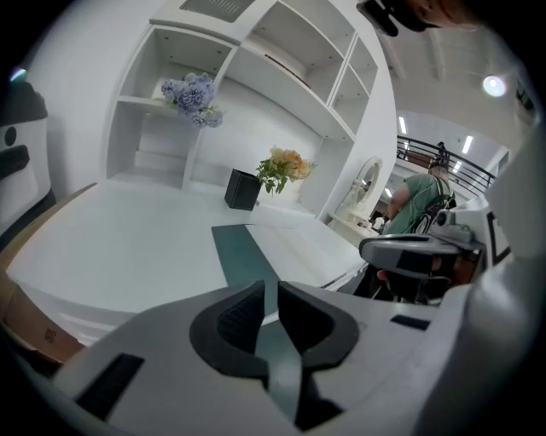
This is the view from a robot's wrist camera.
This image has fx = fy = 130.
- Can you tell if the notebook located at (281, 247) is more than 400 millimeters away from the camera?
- No
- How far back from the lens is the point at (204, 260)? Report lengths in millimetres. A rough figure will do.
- Approx. 194 millimeters
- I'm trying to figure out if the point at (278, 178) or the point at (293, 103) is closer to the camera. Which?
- The point at (278, 178)
